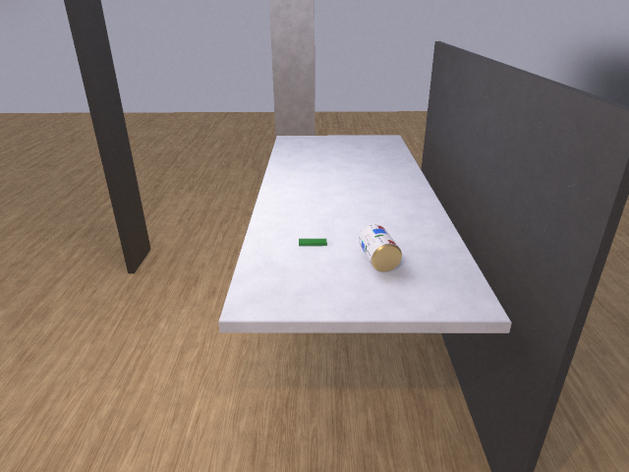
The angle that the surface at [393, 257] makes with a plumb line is 0°.
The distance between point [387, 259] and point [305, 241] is 23.8 centimetres.
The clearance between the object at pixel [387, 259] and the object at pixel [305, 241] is 8.7 centimetres.
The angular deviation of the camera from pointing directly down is 62°.
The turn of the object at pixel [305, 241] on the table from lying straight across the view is 0°.
